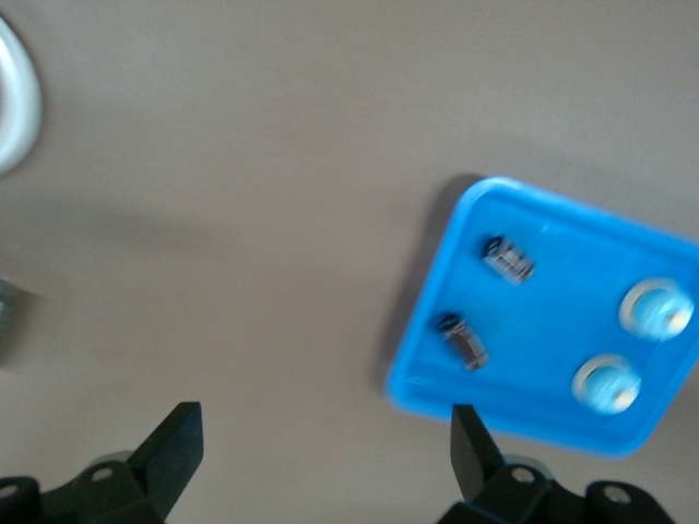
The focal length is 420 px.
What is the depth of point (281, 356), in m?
0.462
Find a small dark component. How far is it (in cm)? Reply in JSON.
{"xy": [504, 257], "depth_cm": 41.5}
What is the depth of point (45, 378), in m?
0.446
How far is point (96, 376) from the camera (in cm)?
45.1
